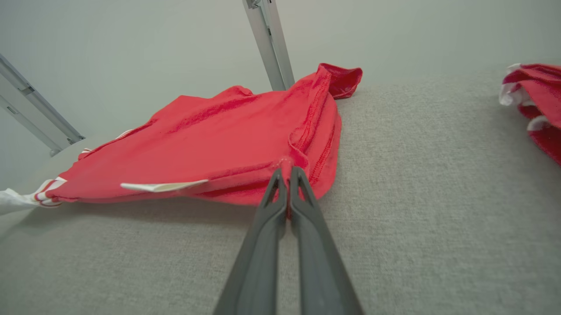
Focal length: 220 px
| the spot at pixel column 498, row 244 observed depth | 4.7 inches |
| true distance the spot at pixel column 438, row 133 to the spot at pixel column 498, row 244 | 4.1 inches |
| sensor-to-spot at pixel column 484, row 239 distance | 4.8 inches |
